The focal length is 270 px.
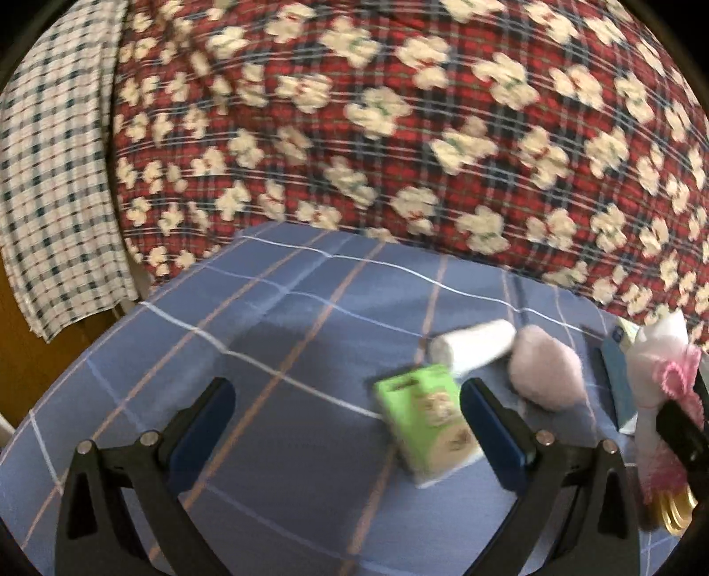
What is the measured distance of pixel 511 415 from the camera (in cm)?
7.6

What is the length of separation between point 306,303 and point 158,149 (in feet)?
1.701

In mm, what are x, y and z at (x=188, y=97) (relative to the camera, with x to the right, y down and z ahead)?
(-311, -405, 348)

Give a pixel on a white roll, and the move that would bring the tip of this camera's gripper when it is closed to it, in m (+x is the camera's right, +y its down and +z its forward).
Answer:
(472,346), offset (0.094, -0.003, 0.054)

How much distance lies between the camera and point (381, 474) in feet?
0.437

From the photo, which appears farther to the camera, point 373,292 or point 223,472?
point 373,292

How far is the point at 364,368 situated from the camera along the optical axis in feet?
0.649

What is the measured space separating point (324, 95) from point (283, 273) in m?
0.237

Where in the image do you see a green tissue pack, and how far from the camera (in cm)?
(428, 421), 13.6 cm

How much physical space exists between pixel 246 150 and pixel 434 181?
313 mm

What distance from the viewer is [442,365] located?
0.168 m

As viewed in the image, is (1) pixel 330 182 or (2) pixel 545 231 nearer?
(2) pixel 545 231

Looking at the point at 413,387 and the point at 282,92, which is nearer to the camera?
the point at 413,387

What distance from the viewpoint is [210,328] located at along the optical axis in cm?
21.4

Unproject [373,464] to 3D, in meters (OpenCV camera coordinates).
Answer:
(0.015, 0.095, 0.138)

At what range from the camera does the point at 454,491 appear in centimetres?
12.2

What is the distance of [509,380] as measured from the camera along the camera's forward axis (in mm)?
188

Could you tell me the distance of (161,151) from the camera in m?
0.412

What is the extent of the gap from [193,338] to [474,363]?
0.229 metres

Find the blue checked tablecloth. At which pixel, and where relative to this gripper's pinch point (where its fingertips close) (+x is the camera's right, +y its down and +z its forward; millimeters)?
(275, 319), offset (-63, -20, 104)
